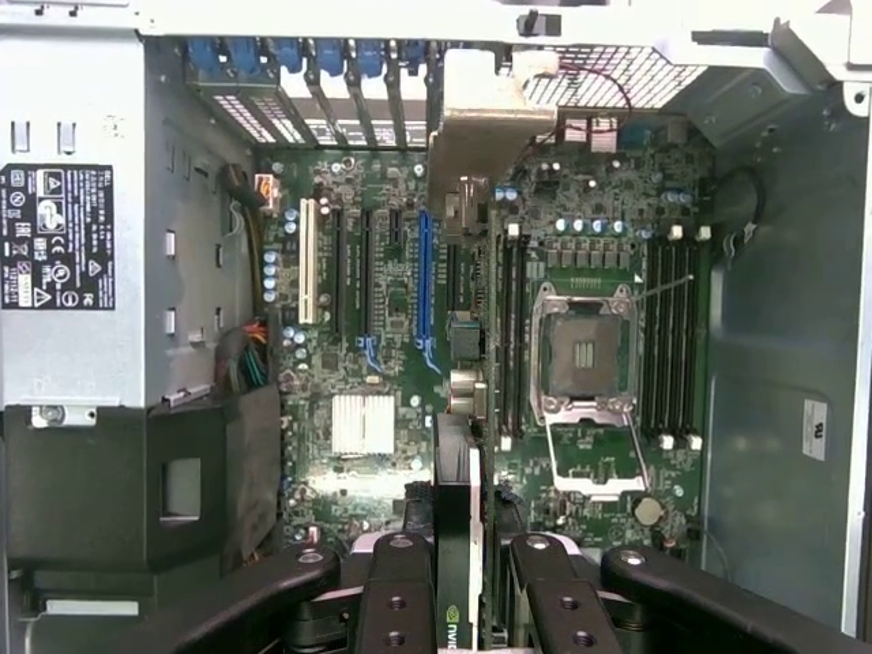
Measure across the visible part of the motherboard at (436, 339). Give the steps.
Actual size ≈ 30.5 cm
Opposite edges: (279, 339), (705, 339)
Apparent size = 705 - 279 = 426 px
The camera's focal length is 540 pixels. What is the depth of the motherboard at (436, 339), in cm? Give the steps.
Depth = focal length × actual size / apparent size = 540 × 30.5 / 426 = 38.7 cm
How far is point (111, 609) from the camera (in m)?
0.254
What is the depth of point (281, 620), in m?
0.091
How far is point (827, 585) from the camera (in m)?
0.259
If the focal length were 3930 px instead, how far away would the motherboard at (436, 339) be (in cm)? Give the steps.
Depth = focal length × actual size / apparent size = 3930 × 30.5 / 426 = 281.4 cm
